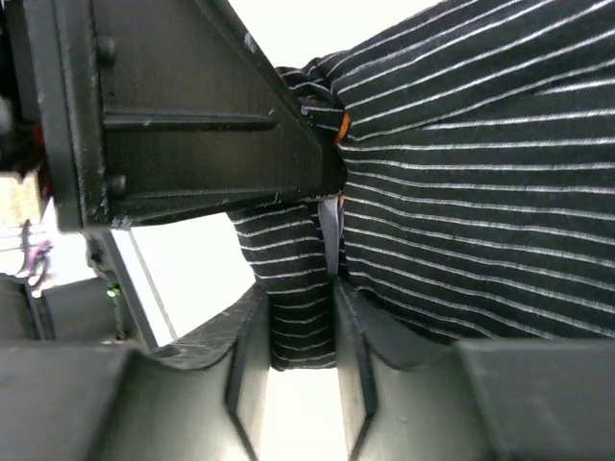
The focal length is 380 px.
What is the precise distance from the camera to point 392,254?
0.121 metres

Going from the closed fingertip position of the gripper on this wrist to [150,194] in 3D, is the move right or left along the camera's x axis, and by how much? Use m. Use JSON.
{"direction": "left", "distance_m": 0.036}

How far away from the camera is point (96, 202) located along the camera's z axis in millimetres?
83

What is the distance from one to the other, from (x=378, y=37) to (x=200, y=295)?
0.191 metres

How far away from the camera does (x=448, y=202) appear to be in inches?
4.20

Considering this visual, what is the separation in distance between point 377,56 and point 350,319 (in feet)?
0.260

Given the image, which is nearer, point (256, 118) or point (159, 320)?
point (256, 118)

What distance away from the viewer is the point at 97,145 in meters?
0.081

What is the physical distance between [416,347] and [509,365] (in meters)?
0.045

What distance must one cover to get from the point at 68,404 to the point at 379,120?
109mm

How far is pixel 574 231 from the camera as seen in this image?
8.8 cm

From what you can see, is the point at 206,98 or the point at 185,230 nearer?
the point at 206,98

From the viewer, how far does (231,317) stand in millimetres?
97

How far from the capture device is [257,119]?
0.352ft

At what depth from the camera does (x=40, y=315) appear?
312 millimetres

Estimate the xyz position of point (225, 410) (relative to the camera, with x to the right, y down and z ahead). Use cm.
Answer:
(-1.5, 3.3, 6.8)

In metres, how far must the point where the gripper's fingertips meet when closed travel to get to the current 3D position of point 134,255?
0.241

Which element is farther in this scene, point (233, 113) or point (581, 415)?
point (233, 113)

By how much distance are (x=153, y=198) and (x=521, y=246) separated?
0.094m

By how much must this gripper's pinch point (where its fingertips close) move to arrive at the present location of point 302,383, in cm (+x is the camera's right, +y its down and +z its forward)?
(0.1, 5.5, 3.0)

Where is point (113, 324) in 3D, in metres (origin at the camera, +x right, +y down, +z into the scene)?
(-0.176, 0.087, 0.345)

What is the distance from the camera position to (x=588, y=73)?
0.084 m

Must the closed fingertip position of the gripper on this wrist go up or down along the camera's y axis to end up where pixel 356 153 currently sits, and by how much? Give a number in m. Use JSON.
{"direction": "up", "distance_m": 0.044}

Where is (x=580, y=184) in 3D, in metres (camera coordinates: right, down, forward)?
(0.064, -0.010, 0.086)

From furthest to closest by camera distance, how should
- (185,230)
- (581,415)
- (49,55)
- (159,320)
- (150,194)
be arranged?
(159,320)
(185,230)
(150,194)
(49,55)
(581,415)

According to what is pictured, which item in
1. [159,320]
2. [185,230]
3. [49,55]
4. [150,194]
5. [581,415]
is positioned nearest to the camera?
[581,415]

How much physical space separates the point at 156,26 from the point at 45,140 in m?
0.036
